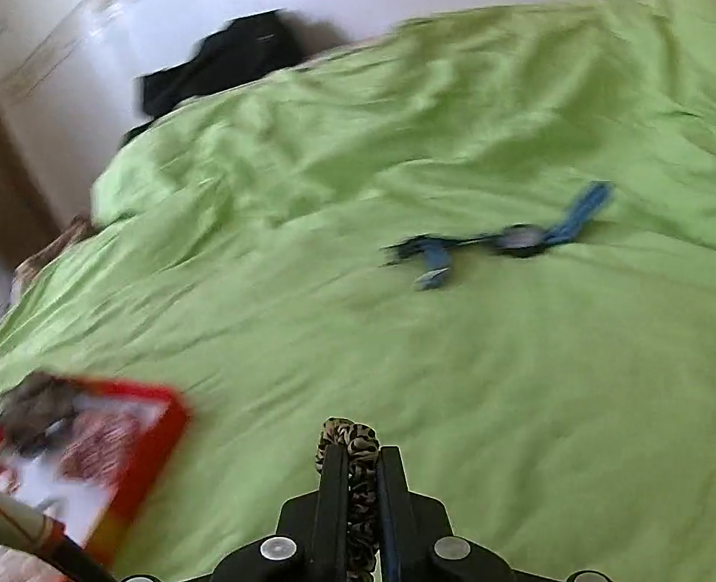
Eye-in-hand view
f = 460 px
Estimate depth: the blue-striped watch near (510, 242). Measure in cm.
38.2 centimetres.
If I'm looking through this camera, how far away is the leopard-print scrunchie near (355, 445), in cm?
Its depth is about 11.4 centimetres.
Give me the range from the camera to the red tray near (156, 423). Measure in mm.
It's about 298 millimetres away.
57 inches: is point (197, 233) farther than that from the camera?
No.
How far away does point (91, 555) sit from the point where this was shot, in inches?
8.7 inches or so.
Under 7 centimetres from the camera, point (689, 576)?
No.
